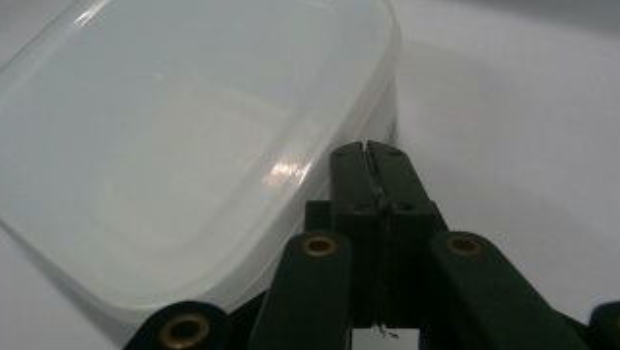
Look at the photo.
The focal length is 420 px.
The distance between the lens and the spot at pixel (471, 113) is 16.8 centimeters.
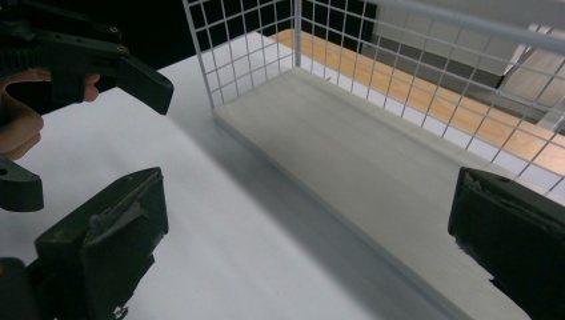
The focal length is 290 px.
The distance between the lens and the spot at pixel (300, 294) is 22.9 centimeters.
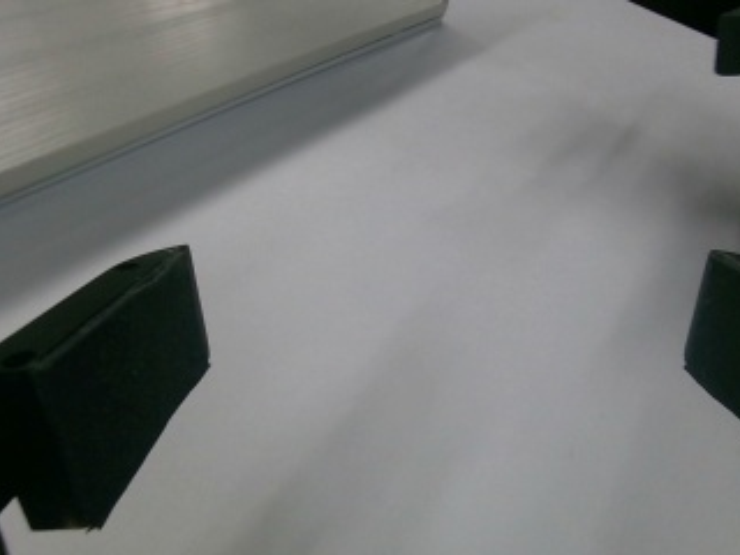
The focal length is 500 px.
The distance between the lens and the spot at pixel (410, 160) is 25.8 centimeters.
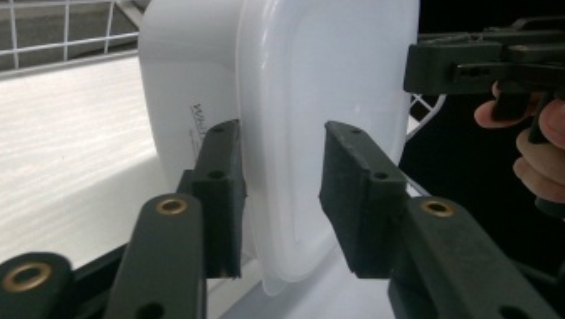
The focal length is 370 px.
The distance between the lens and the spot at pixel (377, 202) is 8.4 centimeters.
